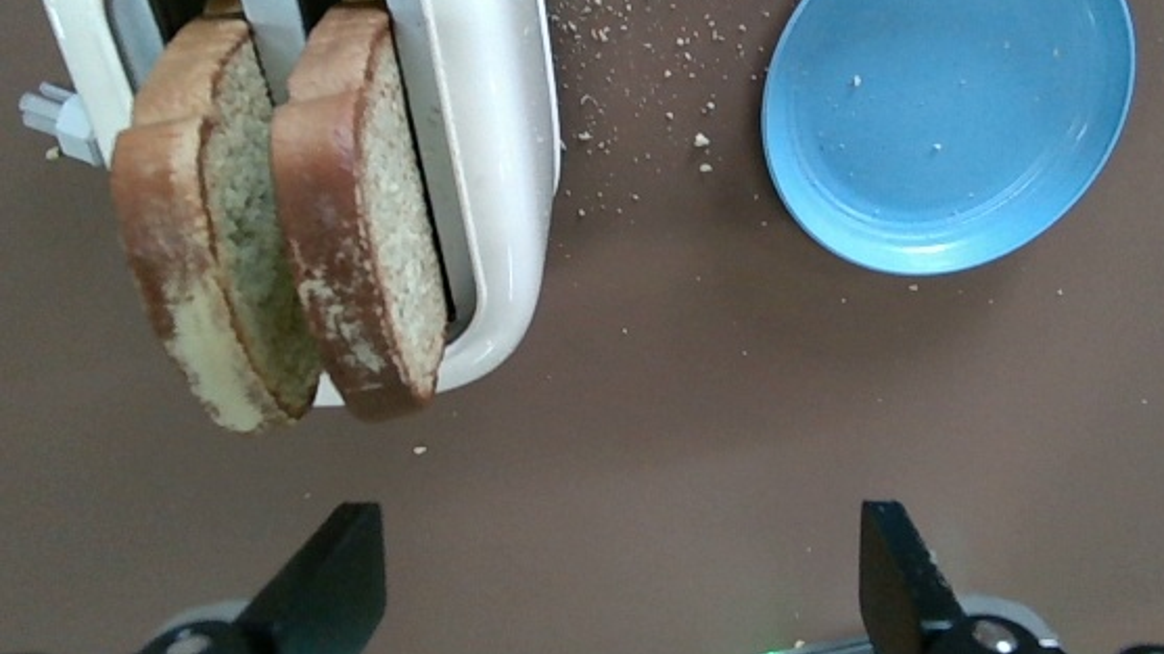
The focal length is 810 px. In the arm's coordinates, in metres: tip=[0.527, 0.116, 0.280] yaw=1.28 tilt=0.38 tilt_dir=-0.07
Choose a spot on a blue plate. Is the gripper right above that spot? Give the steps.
Blue plate: pixel (949, 84)
Going straight down, the gripper lands at: (604, 93)
Gap right in the picture ≈ 0.185 m
Gap up in the picture ≈ -0.003 m
Picture right, in the arm's axes = (cos(yaw), sin(yaw)) = (cos(1.28), sin(1.28)) = (0.287, 0.958)
Picture up, in the arm's axes = (-sin(yaw), cos(yaw)) = (-0.958, 0.287)
Move = gap right · picture right + gap up · picture up = 0.185 · (0.287, 0.958) + (-0.003) · (-0.958, 0.287) = (0.056, 0.176) m
New position = tip + move = (0.527, 0.116) + (0.056, 0.176) = (0.583, 0.292) m
Length of the move = √(0.056² + 0.176²) = 0.185 m
Lined up (within 0.02 m)? 0.185 ≥ 0.02, so no
